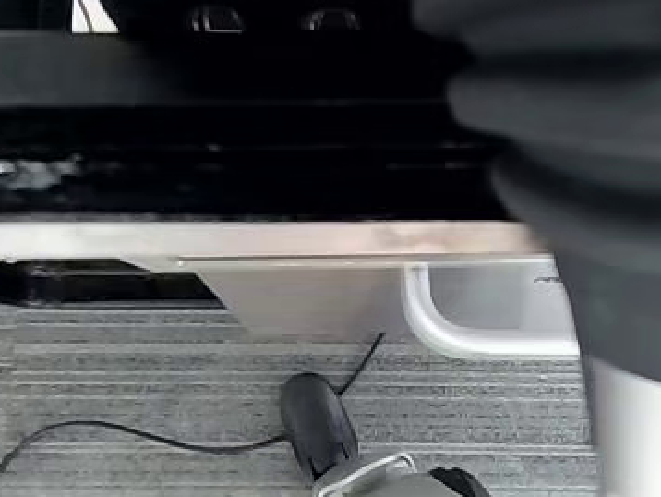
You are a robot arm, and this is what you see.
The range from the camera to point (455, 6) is 2.5 inches.
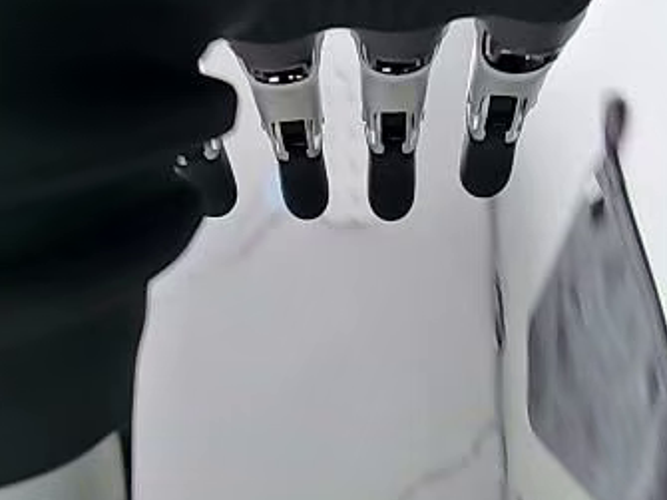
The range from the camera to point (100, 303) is 2.5 inches.
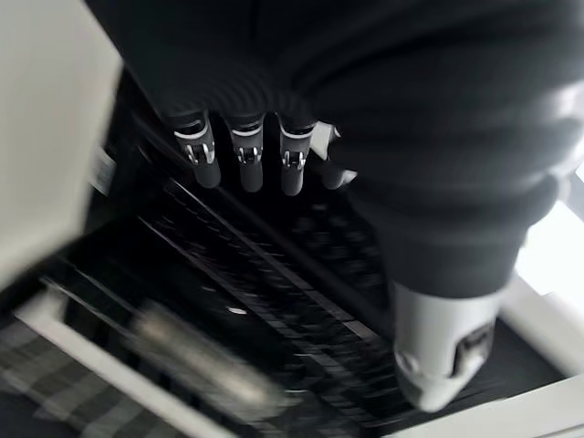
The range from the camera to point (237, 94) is 3.1 inches.
